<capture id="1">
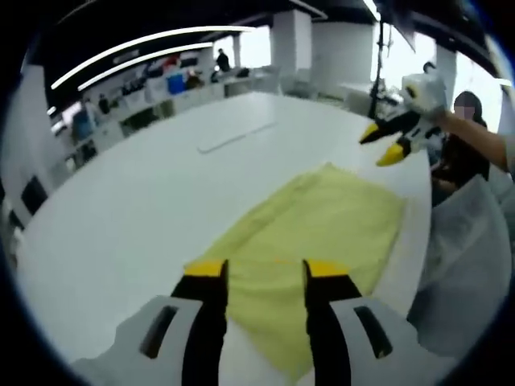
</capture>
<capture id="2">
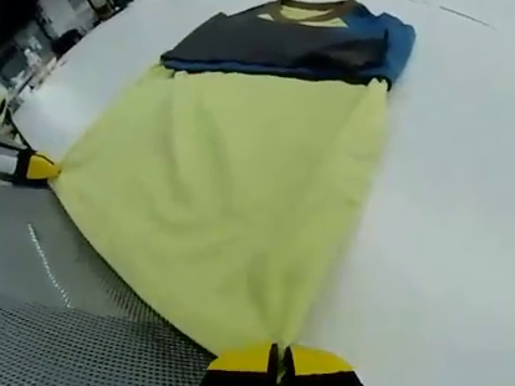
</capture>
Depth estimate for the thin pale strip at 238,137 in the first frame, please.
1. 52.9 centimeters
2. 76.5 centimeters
1
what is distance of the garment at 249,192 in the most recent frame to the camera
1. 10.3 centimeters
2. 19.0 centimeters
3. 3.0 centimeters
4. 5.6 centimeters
2
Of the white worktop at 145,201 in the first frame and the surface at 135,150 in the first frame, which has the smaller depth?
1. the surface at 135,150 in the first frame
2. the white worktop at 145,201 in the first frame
2
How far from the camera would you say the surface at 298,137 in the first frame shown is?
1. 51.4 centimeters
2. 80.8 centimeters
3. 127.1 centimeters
1
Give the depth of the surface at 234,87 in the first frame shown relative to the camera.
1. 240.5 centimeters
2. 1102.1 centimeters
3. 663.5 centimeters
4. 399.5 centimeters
1
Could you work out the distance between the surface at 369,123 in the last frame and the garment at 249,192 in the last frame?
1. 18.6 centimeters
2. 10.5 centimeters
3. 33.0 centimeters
2
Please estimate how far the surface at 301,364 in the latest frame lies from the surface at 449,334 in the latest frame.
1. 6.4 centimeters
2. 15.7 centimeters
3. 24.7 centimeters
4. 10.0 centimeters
4
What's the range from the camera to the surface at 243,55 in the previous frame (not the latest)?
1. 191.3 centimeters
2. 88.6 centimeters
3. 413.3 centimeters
3
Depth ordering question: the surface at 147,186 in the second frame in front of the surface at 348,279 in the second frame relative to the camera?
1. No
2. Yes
1
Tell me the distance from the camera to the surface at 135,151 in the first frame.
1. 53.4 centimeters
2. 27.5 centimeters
1
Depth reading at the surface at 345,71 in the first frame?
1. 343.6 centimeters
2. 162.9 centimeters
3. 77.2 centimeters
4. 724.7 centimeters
1
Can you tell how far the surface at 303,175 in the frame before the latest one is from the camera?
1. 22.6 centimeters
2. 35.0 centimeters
2
